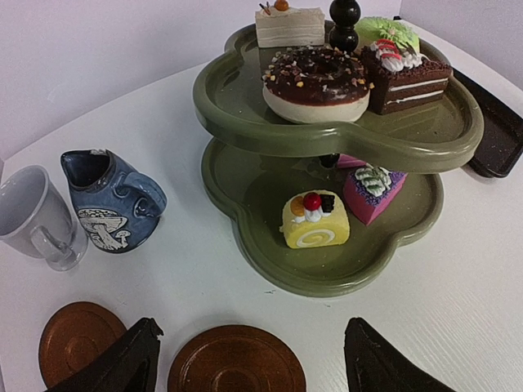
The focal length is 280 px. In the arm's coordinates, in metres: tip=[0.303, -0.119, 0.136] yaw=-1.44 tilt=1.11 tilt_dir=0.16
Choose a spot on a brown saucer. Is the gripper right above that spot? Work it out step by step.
Brown saucer: pixel (235, 360)
Going straight down, the gripper lands at: (261, 359)
Error right in the picture ≈ -0.020 m
Error up in the picture ≈ -0.001 m
Picture right, in the arm's axes = (cos(yaw), sin(yaw)) = (cos(-1.44), sin(-1.44)) = (0.130, -0.991)
Picture up, in the arm's axes = (-sin(yaw), cos(yaw)) = (0.991, 0.130)
Move = error right × picture right + error up × picture up = -0.020 × (0.130, -0.991) + (-0.001) × (0.991, 0.130) = (-0.004, 0.020) m
Goal = tip + move = (0.303, -0.119) + (-0.004, 0.020) = (0.299, -0.099) m
Length of the move = √((-0.004)² + 0.020²) = 0.02040 m
Lined up (within 0.02 m)? 0.02040 ≥ 0.02, so no
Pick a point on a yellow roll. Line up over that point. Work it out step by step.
Yellow roll: pixel (315, 220)
Going straight down, the gripper lands at: (261, 359)
Error right in the picture ≈ 0.046 m
Error up in the picture ≈ 0.103 m
Picture right, in the arm's axes = (cos(yaw), sin(yaw)) = (cos(-1.44), sin(-1.44)) = (0.130, -0.991)
Picture up, in the arm's axes = (-sin(yaw), cos(yaw)) = (0.991, 0.130)
Move = error right × picture right + error up × picture up = 0.046 × (0.130, -0.991) + 0.103 × (0.991, 0.130) = (0.108, -0.032) m
Goal = tip + move = (0.303, -0.119) + (0.108, -0.032) = (0.411, -0.151) m
Length of the move = √(0.108² + (-0.032)²) = 0.113 m
Lined up already (within 0.02 m)? 0.113 ≥ 0.02, so no
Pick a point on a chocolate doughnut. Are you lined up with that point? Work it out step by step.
Chocolate doughnut: pixel (317, 80)
Going straight down, the gripper lands at: (261, 359)
Error right in the picture ≈ 0.037 m
Error up in the picture ≈ 0.120 m
Picture right, in the arm's axes = (cos(yaw), sin(yaw)) = (cos(-1.44), sin(-1.44)) = (0.130, -0.991)
Picture up, in the arm's axes = (-sin(yaw), cos(yaw)) = (0.991, 0.130)
Move = error right × picture right + error up × picture up = 0.037 × (0.130, -0.991) + 0.120 × (0.991, 0.130) = (0.124, -0.021) m
Goal = tip + move = (0.303, -0.119) + (0.124, -0.021) = (0.427, -0.140) m
Length of the move = √(0.124² + (-0.021)²) = 0.126 m
Lined up (within 0.02 m)? 0.126 ≥ 0.02, so no
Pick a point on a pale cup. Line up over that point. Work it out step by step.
Pale cup: pixel (33, 214)
Going straight down, the gripper lands at: (261, 359)
Error right in the picture ≈ -0.190 m
Error up in the picture ≈ 0.082 m
Picture right, in the arm's axes = (cos(yaw), sin(yaw)) = (cos(-1.44), sin(-1.44)) = (0.130, -0.991)
Picture up, in the arm's axes = (-sin(yaw), cos(yaw)) = (0.991, 0.130)
Move = error right × picture right + error up × picture up = -0.190 × (0.130, -0.991) + 0.082 × (0.991, 0.130) = (0.057, 0.199) m
Goal = tip + move = (0.303, -0.119) + (0.057, 0.199) = (0.360, 0.080) m
Length of the move = √(0.057² + 0.199²) = 0.207 m
Lined up already (within 0.02 m)? 0.207 ≥ 0.02, so no
